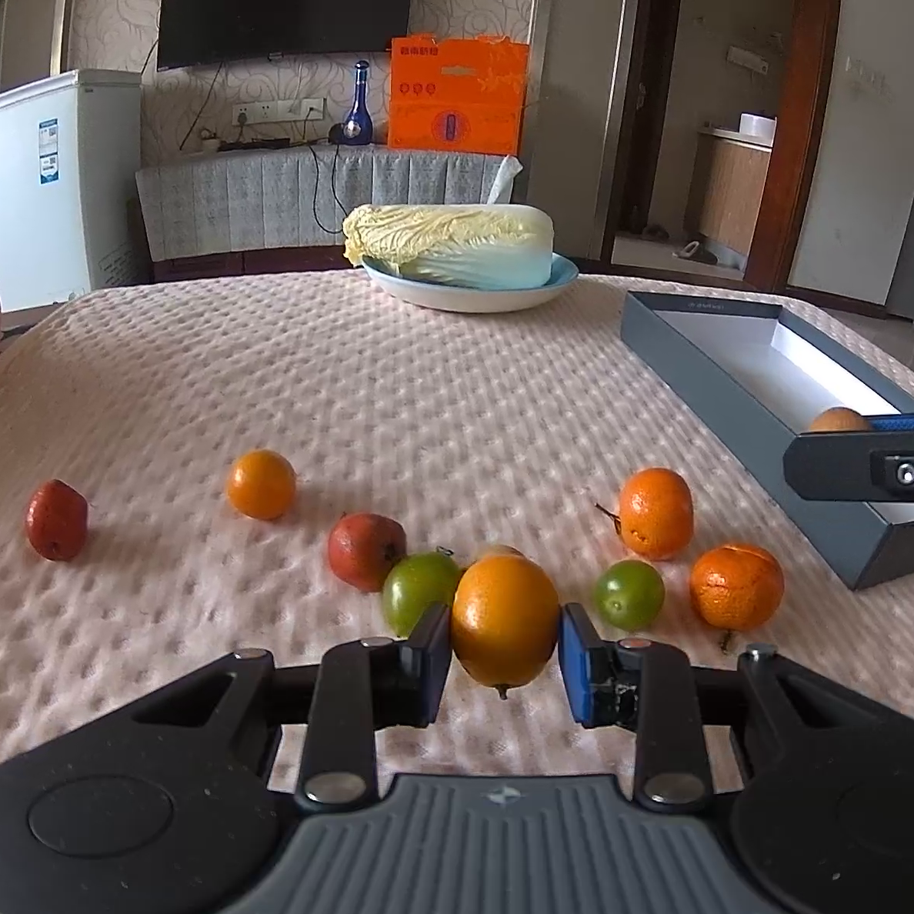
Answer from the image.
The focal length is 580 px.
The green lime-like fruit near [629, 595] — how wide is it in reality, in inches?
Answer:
Best guess: 1.0 in.
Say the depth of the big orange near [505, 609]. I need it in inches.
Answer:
Around 5.5 in.
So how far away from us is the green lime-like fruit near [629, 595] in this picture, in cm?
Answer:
It's 20.6 cm away.
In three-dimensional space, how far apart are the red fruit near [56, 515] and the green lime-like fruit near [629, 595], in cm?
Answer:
It's about 24.1 cm.
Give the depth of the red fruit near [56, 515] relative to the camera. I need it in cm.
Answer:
Close to 19.1 cm.
